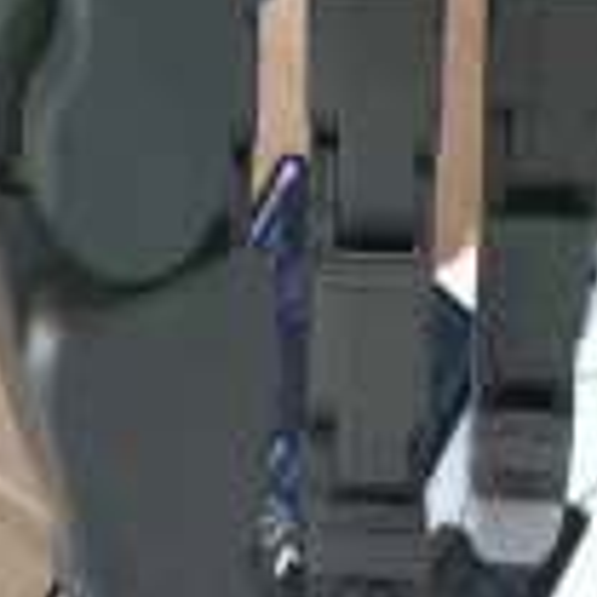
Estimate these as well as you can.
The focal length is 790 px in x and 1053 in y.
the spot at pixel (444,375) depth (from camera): 38 in
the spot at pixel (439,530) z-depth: 40 in
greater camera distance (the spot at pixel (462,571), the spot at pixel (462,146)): the spot at pixel (462,146)
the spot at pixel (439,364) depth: 38 in
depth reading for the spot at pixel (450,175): 111 in
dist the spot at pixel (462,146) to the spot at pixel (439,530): 78 in
